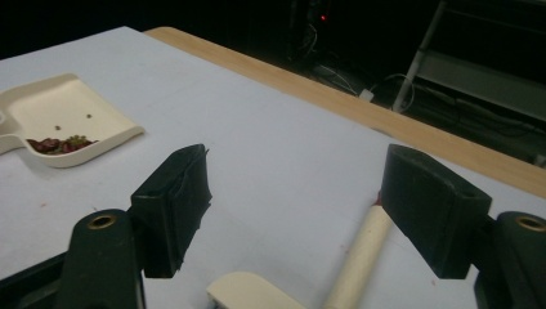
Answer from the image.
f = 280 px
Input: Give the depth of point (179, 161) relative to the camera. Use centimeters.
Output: 8.4 cm
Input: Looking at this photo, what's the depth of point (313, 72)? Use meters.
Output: 1.889 m
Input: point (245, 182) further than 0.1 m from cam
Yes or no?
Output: yes
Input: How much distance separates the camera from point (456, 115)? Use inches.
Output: 65.1 in
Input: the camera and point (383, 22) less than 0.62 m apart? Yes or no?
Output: no
